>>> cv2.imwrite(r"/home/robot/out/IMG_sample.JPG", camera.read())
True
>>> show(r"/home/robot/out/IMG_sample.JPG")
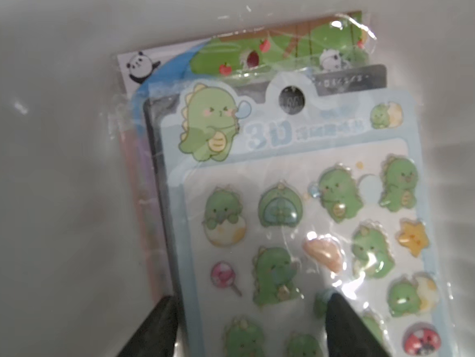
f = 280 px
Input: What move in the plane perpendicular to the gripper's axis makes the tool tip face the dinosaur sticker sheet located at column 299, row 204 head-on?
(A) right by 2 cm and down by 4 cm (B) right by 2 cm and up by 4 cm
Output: (B) right by 2 cm and up by 4 cm
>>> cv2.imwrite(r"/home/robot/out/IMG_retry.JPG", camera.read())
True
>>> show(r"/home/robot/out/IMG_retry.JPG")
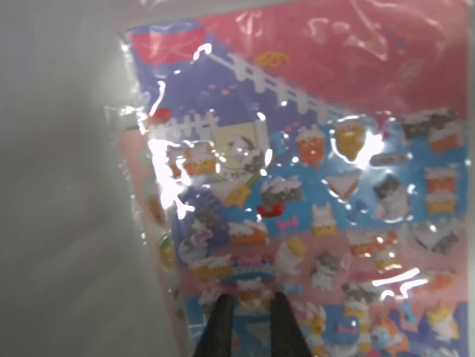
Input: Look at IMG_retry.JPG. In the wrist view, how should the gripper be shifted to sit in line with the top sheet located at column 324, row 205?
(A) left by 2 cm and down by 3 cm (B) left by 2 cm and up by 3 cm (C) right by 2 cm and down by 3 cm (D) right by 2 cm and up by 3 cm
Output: (D) right by 2 cm and up by 3 cm
